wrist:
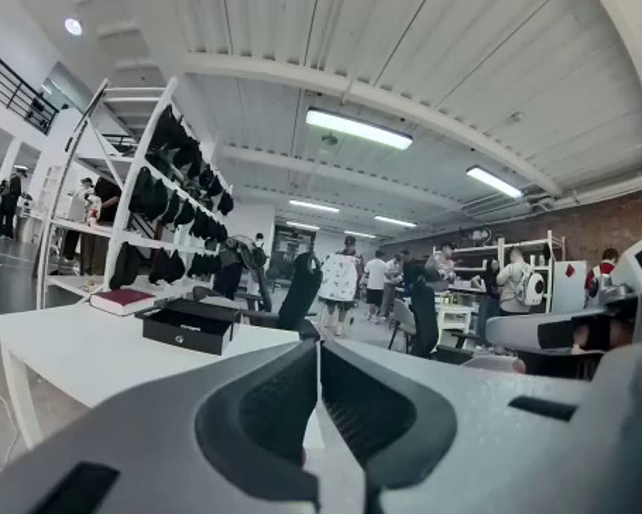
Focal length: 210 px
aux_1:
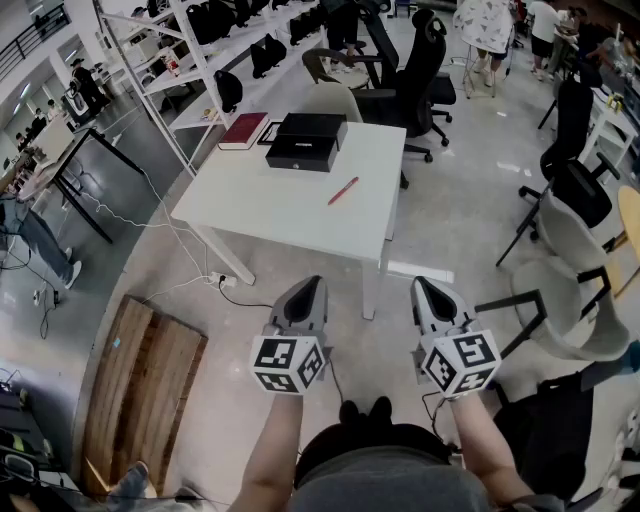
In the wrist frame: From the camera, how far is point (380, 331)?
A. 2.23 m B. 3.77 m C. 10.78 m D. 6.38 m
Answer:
B.
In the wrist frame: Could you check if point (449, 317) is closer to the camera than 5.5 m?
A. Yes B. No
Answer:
A.
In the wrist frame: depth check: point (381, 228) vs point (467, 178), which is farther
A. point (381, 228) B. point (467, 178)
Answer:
A.
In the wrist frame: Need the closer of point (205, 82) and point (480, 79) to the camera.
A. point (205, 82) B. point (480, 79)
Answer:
B.
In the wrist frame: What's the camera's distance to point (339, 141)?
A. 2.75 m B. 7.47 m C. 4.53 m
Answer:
A.
